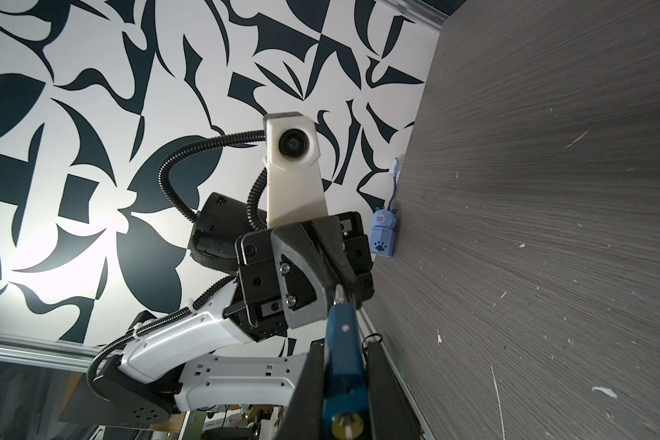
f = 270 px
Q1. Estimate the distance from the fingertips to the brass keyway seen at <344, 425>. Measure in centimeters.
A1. 3.4 centimeters

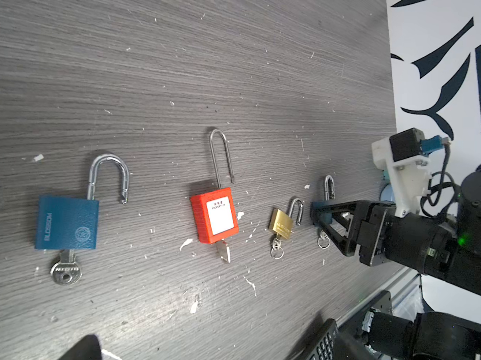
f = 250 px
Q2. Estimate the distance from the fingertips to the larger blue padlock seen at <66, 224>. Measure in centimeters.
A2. 13.4 centimeters

